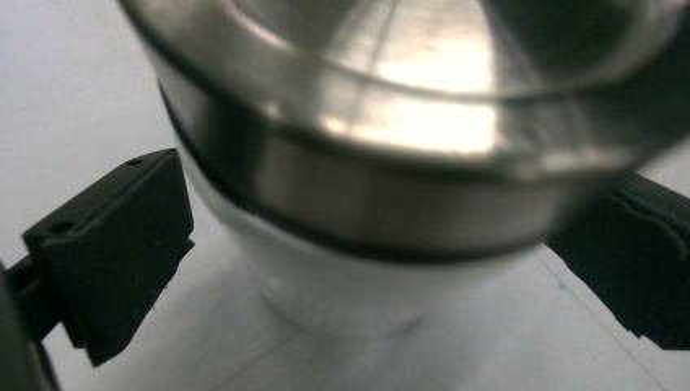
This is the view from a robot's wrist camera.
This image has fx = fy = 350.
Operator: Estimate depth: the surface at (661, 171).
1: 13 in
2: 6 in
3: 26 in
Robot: 2: 6 in
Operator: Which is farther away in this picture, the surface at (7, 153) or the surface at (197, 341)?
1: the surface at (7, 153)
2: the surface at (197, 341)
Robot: 1: the surface at (7, 153)
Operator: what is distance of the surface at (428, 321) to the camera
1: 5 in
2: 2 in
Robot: 1: 5 in
